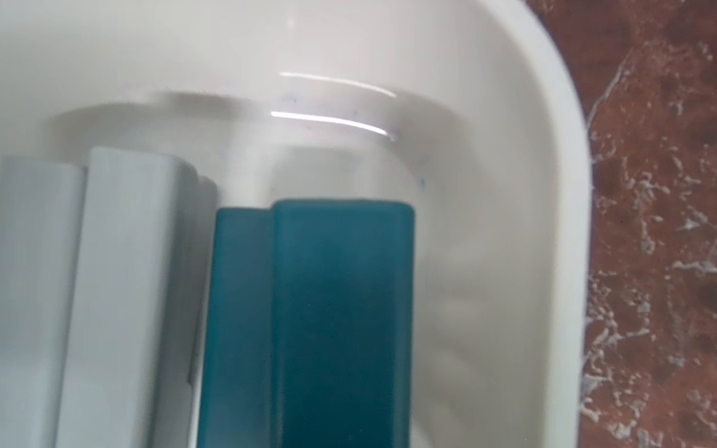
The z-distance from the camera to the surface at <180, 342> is 115 millimeters.
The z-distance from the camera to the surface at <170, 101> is 142 millimeters.
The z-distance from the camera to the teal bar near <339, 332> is 67 millimeters.
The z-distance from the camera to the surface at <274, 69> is 133 millimeters.
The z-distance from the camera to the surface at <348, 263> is 69 millimeters.
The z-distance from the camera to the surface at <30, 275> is 102 millimeters.
